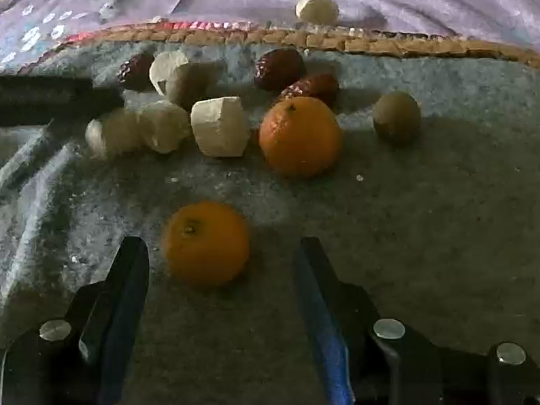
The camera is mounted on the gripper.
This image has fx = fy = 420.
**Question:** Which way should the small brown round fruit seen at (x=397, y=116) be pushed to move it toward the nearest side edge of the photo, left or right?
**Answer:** right

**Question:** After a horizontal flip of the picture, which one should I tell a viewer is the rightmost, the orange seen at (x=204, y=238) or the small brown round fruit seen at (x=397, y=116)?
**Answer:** the orange

